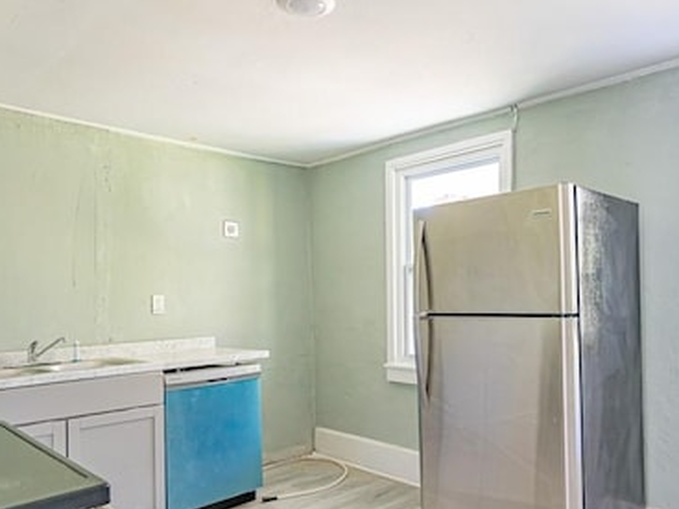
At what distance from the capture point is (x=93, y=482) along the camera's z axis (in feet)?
3.11

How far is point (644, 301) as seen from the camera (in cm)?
256

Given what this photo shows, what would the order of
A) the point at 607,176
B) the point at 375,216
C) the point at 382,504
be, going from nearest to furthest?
the point at 607,176
the point at 382,504
the point at 375,216

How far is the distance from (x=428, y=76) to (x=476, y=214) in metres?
0.79

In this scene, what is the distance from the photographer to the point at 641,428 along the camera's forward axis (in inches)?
98.4

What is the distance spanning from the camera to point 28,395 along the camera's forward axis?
2.56m

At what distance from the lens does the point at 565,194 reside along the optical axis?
6.85ft

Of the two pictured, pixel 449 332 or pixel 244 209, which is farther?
pixel 244 209

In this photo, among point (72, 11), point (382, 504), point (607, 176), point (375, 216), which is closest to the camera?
point (72, 11)

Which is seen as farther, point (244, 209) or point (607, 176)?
point (244, 209)

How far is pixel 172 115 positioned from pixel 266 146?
0.79 m

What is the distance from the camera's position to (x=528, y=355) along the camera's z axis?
216 centimetres

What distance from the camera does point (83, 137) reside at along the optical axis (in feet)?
11.3

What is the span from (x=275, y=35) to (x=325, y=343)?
99.6 inches

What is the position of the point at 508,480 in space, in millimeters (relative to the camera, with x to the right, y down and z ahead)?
(681, 911, 2196)

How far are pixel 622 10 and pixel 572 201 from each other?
724 millimetres

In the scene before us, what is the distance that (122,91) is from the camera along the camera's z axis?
115 inches

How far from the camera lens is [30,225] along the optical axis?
10.6 feet

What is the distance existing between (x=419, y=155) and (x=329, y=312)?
4.51 feet

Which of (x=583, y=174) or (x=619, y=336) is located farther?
(x=583, y=174)

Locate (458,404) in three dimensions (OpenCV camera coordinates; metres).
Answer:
(0.52, 0.65, 2.40)

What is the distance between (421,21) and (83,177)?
2.22 m

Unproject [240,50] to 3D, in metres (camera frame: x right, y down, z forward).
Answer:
(-0.40, -0.84, 2.45)
